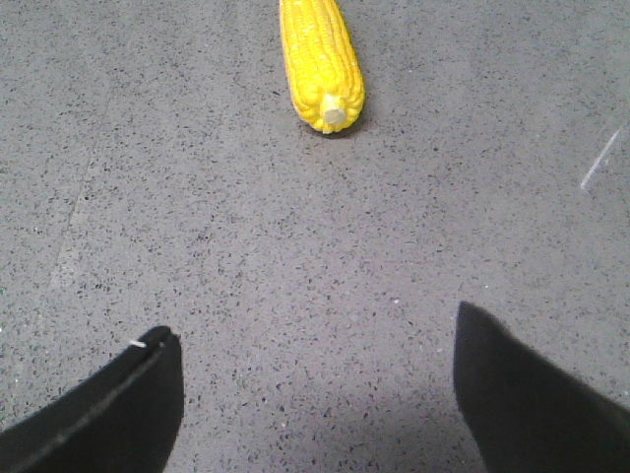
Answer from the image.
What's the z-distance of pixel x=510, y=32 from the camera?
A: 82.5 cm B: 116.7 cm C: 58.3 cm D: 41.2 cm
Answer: D
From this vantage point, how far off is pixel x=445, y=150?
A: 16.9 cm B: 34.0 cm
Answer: B
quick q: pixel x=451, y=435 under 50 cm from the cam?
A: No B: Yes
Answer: B
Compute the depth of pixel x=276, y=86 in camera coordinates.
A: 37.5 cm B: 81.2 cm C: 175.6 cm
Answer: A
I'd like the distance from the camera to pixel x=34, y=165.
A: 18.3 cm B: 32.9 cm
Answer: B
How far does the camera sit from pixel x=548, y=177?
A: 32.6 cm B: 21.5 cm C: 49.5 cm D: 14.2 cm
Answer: A
